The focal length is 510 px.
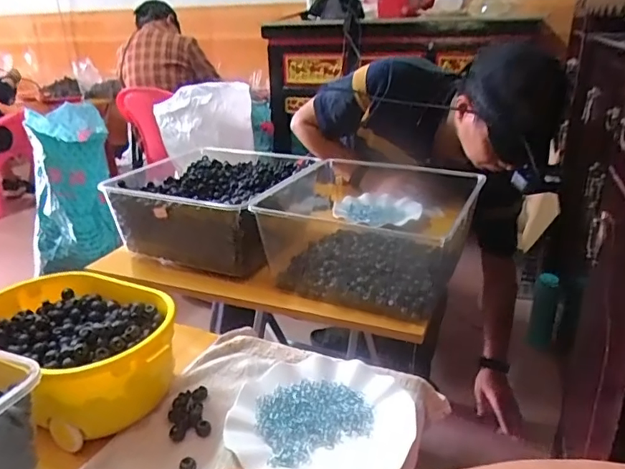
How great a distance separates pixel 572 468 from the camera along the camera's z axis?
1.286 ft

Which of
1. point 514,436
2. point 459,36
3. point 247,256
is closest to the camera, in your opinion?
point 247,256

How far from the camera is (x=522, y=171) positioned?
89.0 centimetres

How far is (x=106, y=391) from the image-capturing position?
1.607ft

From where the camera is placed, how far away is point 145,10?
2072 millimetres

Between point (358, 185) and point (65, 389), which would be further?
point (358, 185)

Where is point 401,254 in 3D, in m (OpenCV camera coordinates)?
(0.148, 0.033, 0.857)

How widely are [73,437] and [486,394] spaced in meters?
0.986

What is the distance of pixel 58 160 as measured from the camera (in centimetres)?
146.6

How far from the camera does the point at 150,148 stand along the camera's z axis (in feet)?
7.121

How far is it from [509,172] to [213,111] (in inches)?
35.63

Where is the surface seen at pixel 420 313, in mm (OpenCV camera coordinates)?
(155, 112, 736)

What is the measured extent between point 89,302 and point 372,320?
1.237 feet

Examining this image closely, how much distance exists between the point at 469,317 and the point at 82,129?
140.2cm

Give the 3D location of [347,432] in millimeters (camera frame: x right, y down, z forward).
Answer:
(35, 202, 522)

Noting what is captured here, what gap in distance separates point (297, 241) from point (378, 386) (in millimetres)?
321

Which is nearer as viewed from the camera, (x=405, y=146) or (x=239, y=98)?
(x=405, y=146)

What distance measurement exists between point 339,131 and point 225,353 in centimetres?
67.7

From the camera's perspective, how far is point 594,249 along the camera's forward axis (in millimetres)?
838

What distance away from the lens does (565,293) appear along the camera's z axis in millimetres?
1497

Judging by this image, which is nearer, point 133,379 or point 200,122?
point 133,379

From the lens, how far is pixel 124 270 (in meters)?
0.924

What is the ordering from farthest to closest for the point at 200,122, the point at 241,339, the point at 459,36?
the point at 459,36, the point at 200,122, the point at 241,339
